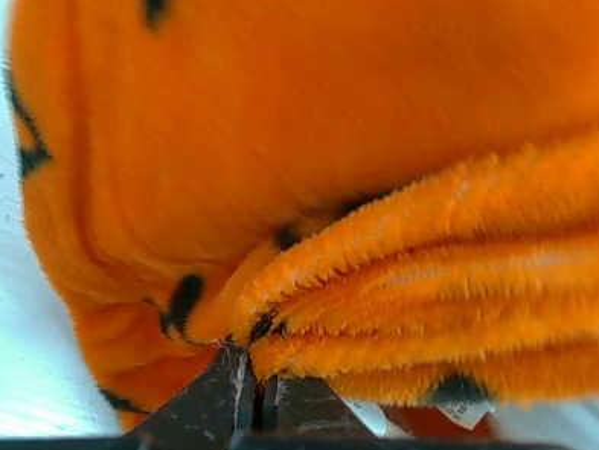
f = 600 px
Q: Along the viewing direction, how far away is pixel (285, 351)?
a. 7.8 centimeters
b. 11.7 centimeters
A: b
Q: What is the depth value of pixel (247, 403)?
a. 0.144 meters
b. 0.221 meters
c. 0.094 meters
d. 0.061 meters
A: c
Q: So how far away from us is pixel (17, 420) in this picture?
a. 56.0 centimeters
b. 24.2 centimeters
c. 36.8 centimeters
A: b
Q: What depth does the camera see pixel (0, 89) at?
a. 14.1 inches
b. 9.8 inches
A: b
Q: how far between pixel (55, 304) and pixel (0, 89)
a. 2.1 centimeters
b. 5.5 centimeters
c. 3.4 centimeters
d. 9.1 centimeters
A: d
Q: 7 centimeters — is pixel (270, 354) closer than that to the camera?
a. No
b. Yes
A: a
